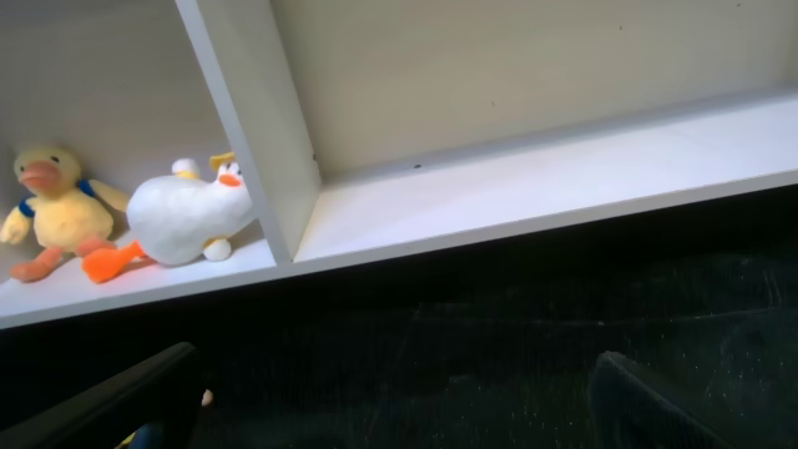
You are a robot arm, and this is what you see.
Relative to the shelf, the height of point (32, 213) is 2.0 inches.
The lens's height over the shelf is 6.3 inches.
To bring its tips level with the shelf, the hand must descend 3.4 inches.
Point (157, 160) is 2.5 inches above the shelf.
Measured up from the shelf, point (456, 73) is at 3.3 inches.
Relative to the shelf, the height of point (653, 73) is 1.6 inches.
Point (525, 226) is 0.0 inches above the shelf.
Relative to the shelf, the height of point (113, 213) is 0.8 inches.
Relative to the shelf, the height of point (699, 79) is 0.9 inches.
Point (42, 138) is 4.4 inches above the shelf.
